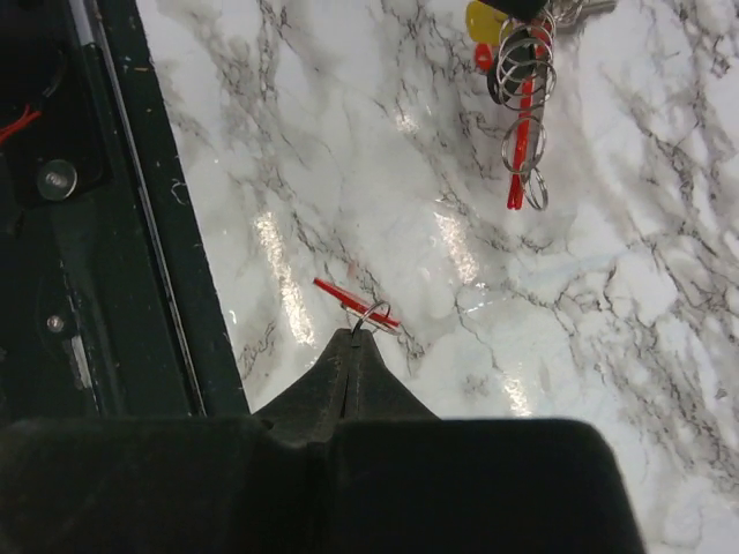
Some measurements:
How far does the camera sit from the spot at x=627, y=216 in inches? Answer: roughly 11.0 in
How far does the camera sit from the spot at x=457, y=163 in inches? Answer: roughly 11.6 in
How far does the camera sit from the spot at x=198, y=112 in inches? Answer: roughly 12.6 in
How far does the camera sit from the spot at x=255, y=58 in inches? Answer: roughly 12.6 in
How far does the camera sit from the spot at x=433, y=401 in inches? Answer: roughly 11.0 in
